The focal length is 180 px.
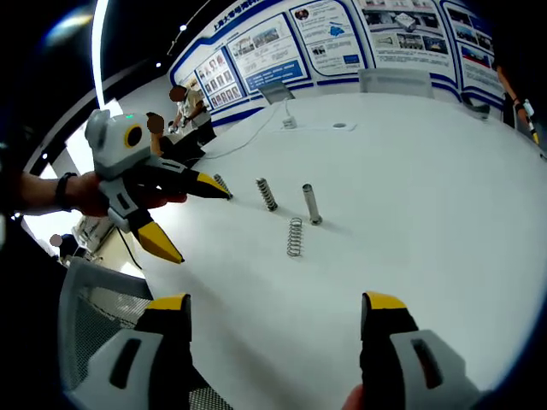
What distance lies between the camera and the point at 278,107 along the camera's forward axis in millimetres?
952

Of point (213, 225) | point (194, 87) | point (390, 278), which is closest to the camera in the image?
point (390, 278)

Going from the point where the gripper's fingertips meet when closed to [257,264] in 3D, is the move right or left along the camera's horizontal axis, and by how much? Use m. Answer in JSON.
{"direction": "left", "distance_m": 0.028}

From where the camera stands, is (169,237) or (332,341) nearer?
(332,341)

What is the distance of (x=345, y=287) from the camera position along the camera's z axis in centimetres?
15.9

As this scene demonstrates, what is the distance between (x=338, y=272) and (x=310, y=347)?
83mm

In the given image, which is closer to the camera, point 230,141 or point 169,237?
point 169,237

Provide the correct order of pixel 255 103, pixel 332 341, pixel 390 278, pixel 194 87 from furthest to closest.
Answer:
pixel 194 87 > pixel 255 103 > pixel 390 278 > pixel 332 341

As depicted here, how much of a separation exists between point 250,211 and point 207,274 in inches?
4.95

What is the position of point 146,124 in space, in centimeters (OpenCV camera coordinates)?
(-14.9, -10.0, 14.7)

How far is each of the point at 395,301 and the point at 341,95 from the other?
1041mm

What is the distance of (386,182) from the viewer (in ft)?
0.785

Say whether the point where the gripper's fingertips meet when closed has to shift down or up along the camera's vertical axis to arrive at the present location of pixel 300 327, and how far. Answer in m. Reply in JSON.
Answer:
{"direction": "down", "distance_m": 0.048}

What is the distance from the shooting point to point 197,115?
6.678ft

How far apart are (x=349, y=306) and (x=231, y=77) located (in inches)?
131.93

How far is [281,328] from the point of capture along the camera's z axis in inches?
5.87

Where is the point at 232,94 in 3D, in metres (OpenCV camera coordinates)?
(-0.789, -2.091, 2.641)

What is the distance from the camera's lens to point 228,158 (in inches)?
21.14

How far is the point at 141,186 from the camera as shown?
0.180 metres

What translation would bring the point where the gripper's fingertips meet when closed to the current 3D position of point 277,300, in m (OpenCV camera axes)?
(-0.004, 0.032, 0.048)

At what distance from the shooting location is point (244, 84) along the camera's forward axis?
2348 mm

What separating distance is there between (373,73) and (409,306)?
1055 millimetres

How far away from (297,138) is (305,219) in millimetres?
307

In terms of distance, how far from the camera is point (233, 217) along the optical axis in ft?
0.995

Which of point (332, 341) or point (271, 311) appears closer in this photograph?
point (332, 341)

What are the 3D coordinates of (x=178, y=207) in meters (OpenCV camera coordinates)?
(-0.260, -0.012, 0.421)

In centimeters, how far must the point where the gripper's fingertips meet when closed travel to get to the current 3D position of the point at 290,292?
5.6
